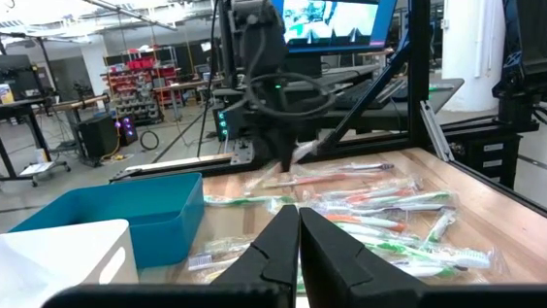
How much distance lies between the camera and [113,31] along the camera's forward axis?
4.931 meters

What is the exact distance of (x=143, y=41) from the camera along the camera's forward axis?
16.465 feet

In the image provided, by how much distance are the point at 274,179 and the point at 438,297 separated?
2.060ft

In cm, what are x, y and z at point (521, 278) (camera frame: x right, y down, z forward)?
(27.1, 13.6, 34.0)

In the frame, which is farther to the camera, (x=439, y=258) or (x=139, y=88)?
(x=139, y=88)

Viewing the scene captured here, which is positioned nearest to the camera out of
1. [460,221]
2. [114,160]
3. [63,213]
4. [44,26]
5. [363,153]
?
[460,221]

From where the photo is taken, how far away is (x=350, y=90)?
4.849ft

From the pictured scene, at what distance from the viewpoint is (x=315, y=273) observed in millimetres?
82

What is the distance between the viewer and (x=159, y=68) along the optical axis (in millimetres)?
4949

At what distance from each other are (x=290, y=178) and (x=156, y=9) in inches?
205.80

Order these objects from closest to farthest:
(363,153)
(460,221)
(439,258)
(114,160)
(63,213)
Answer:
(439,258), (460,221), (63,213), (363,153), (114,160)

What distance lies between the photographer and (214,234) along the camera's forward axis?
473 millimetres

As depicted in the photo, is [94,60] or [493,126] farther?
[94,60]

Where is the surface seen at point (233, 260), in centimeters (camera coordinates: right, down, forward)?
(-5.2, 13.7, 39.8)

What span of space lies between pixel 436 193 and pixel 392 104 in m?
0.776

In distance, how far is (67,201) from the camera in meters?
0.552

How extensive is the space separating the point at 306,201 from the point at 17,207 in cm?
339.4

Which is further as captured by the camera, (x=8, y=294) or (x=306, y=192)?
(x=306, y=192)

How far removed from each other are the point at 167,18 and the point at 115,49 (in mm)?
948

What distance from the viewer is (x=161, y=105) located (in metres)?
5.030

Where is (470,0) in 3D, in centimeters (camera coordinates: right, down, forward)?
(242.8, -188.4, 393.0)

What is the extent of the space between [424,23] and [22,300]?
89.4cm

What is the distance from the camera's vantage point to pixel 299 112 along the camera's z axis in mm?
468
